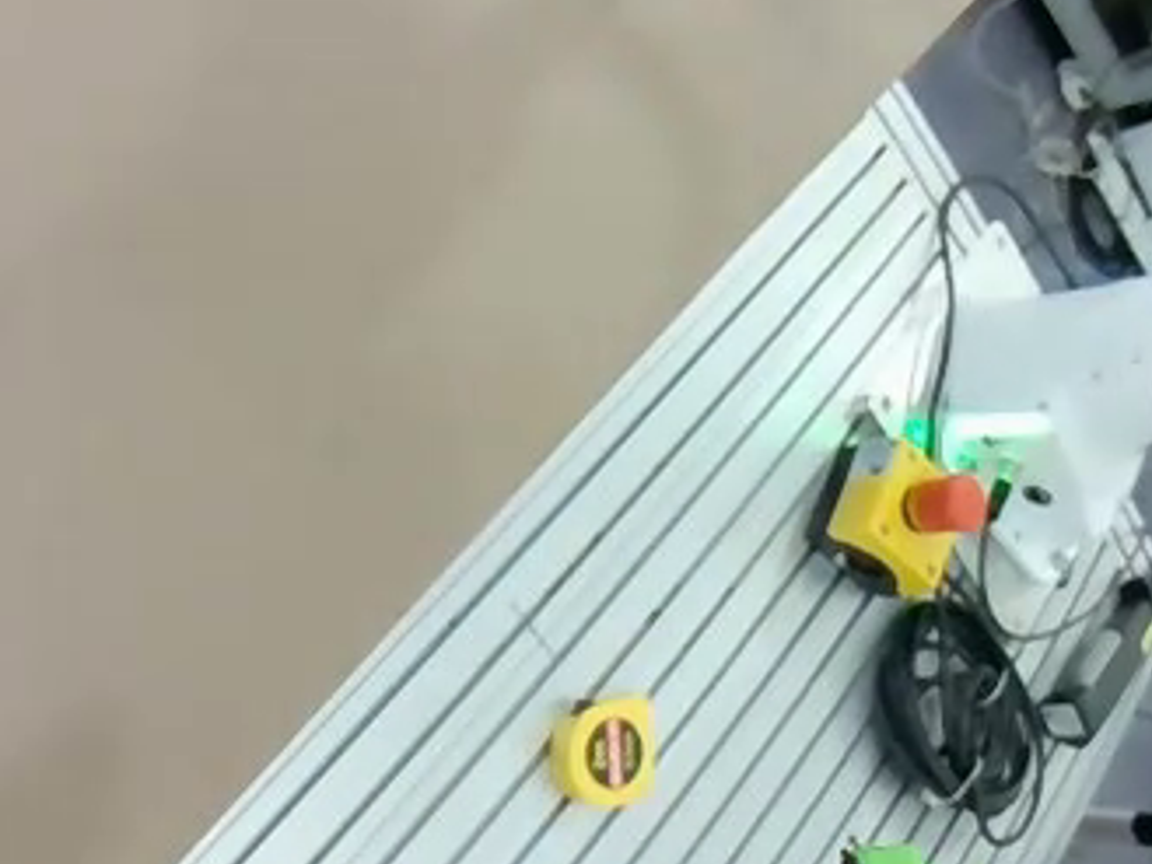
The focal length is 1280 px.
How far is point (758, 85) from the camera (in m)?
0.62
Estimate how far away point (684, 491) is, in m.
0.76
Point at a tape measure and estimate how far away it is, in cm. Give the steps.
Location: (600, 743)
Opposite edges: (602, 701), (602, 806)
Size in the image = 806 - 701 = 105 px
Real size ≈ 5.8 cm
Distance from the camera = focal length · real size / size in the image = 1280 · 5.8 / 105 = 70.7 cm
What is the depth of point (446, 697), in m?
0.67
